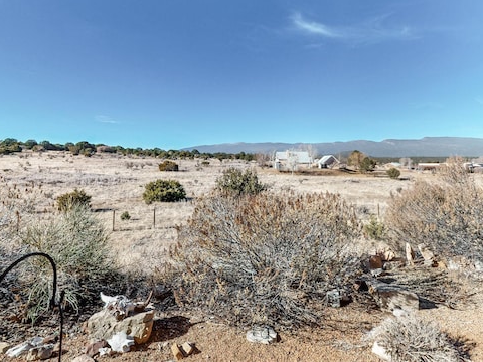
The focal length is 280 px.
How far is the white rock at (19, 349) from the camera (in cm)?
318.2
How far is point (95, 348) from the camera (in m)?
3.23
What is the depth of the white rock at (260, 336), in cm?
347.9
